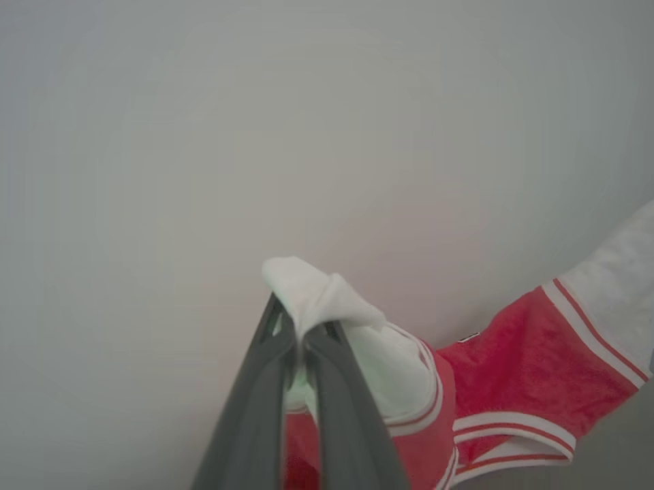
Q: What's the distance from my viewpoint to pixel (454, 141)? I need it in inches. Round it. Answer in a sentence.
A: Pixel (454, 141) appears at a camera distance of 13 inches.
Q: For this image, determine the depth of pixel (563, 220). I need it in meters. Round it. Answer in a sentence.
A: Looking through the camera, pixel (563, 220) is about 0.37 meters away.
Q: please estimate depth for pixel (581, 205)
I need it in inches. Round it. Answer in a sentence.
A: The camera sees pixel (581, 205) at a depth of 15 inches.
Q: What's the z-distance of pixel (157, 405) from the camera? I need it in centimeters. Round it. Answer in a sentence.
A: Pixel (157, 405) is at a depth of 27 centimeters.
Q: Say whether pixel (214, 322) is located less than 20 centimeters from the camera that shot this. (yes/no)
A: No.
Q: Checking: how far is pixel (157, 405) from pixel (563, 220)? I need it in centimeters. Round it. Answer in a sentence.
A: Between pixel (157, 405) and pixel (563, 220), the distance is 44 centimeters.
